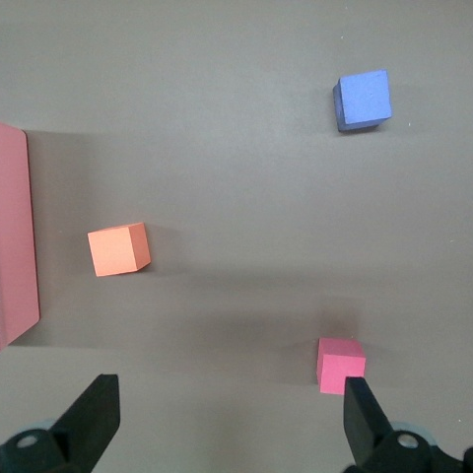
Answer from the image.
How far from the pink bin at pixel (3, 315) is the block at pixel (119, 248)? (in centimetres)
Approximately 18.2 centimetres.
